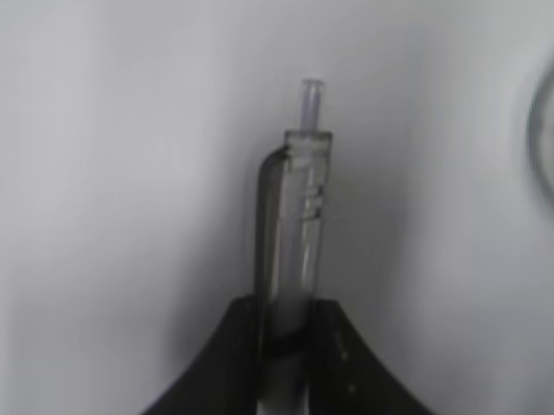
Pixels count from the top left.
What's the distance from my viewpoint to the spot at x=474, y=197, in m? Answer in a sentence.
The spot at x=474, y=197 sits 0.12 metres from the camera.
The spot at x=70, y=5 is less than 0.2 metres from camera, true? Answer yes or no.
yes
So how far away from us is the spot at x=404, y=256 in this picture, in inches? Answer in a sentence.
The camera sees the spot at x=404, y=256 at a depth of 5 inches.
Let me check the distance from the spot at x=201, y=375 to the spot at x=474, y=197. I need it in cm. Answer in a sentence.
The straight-line distance between the spot at x=201, y=375 and the spot at x=474, y=197 is 8 centimetres.
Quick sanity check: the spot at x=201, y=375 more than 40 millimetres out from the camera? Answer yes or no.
yes
